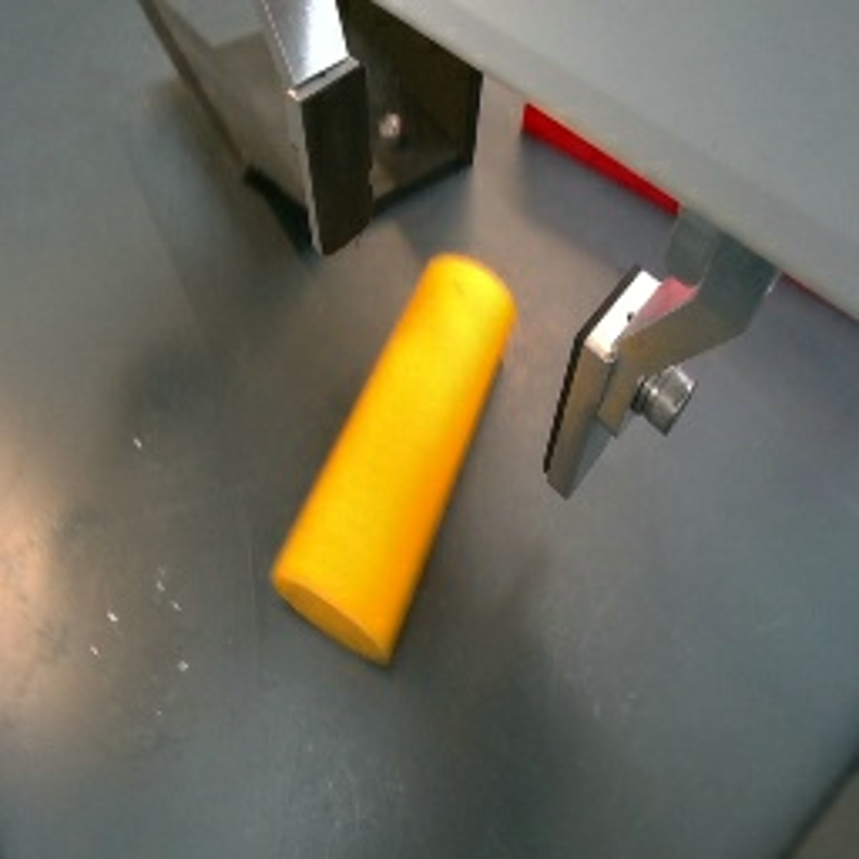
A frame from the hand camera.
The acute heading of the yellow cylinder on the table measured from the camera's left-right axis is 65 degrees.
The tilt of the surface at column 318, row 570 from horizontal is 9 degrees.
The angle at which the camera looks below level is 56 degrees.
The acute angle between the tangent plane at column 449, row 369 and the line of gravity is 75 degrees.
